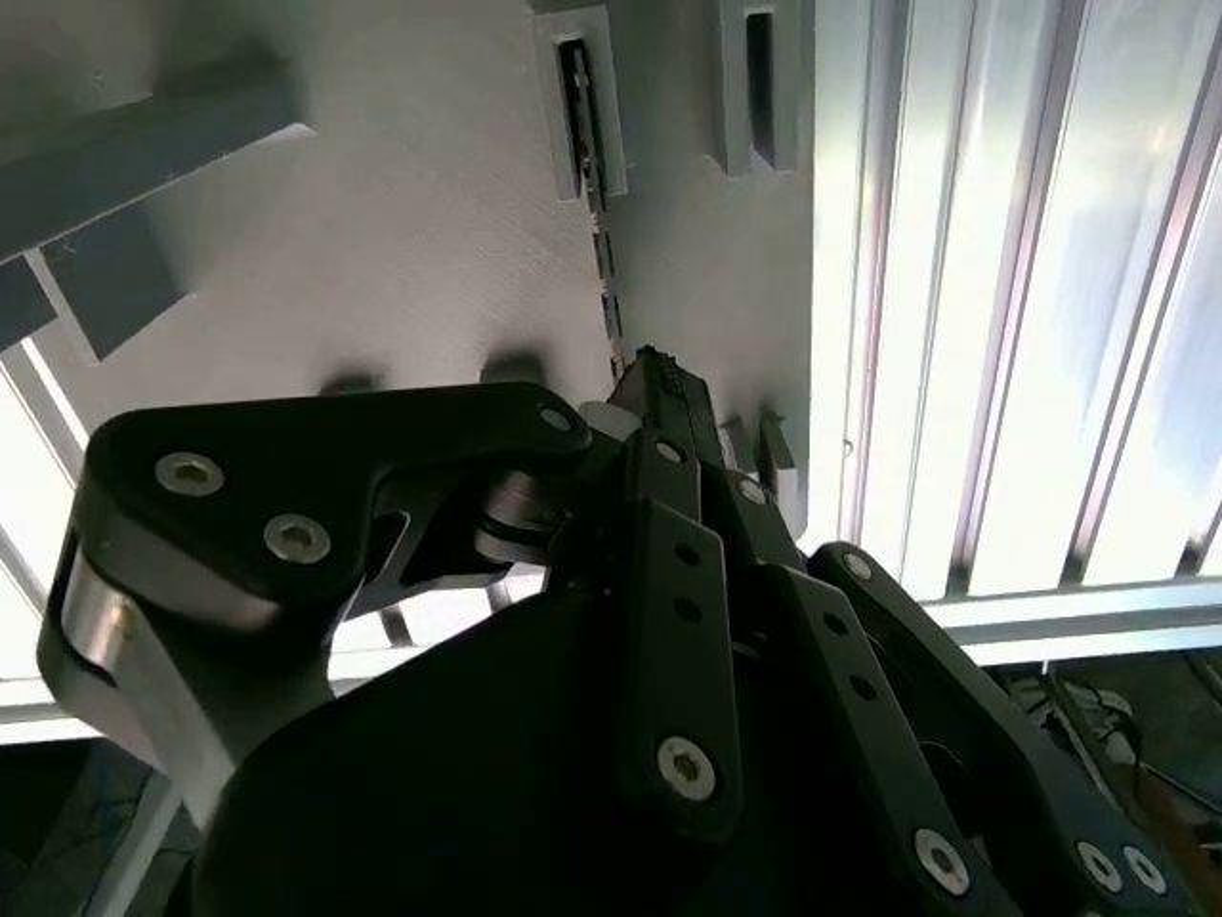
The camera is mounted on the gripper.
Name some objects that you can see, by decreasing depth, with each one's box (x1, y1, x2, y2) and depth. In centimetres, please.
- gray slotted block: [42, 206, 185, 359]; 16.9 cm
- gray angled bracket: [0, 59, 311, 359]; 15.8 cm
- gray slotted block: [533, 6, 628, 201]; 14.1 cm
- gray slotted block: [0, 59, 307, 264]; 9.7 cm

